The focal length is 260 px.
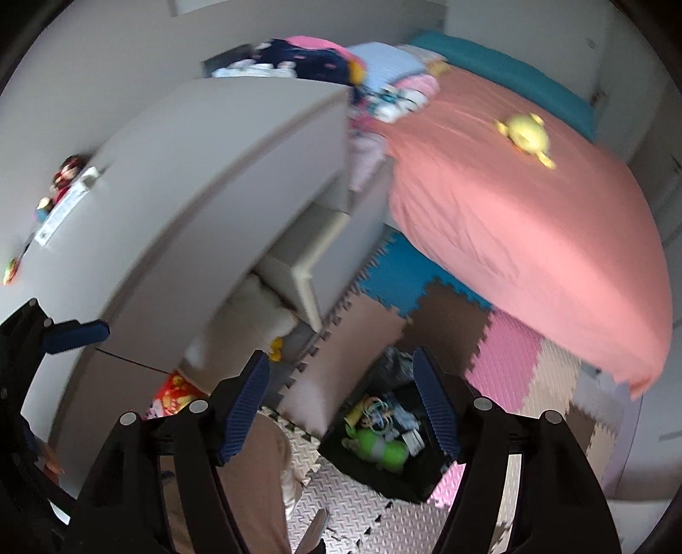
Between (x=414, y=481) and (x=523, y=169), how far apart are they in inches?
40.32

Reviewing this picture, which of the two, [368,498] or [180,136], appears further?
[368,498]

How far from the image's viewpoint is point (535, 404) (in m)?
0.739

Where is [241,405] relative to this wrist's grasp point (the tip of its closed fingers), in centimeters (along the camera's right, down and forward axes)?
(-3.7, 0.6, -4.7)

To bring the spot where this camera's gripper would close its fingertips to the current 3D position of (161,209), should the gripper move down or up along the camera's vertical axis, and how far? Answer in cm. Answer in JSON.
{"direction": "up", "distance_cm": 11.8}

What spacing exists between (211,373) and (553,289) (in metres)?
1.096

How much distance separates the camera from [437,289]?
0.975 m

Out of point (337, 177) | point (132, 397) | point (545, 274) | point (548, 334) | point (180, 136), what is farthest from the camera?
point (548, 334)

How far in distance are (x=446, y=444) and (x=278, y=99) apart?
16.96 inches

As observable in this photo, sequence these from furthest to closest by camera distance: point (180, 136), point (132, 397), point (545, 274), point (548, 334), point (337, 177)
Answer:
point (548, 334) > point (545, 274) > point (337, 177) > point (180, 136) > point (132, 397)

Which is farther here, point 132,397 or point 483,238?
point 483,238

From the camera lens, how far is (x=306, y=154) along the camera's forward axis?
0.349 meters

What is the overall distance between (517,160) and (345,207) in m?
0.655

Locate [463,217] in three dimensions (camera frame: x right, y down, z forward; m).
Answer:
(0.369, -0.211, 0.710)

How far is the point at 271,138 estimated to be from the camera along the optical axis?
0.270m

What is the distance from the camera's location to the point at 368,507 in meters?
0.630

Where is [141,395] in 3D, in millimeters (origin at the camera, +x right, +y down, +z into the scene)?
(-279, 151, 264)

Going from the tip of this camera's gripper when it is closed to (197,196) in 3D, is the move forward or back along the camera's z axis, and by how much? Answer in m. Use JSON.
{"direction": "forward", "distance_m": 0.098}

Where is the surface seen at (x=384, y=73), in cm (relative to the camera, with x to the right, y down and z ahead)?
(14.6, -72.1, 65.3)

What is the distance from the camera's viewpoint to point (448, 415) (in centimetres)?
7.5

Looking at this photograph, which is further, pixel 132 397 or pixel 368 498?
pixel 368 498

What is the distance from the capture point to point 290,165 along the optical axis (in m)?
0.332

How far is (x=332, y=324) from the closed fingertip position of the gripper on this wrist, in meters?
0.807

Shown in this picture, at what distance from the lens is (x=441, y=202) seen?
2.361 ft

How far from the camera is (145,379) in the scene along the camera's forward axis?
0.262m

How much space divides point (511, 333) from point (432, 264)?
44.2cm

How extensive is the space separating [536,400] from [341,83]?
125.0 centimetres
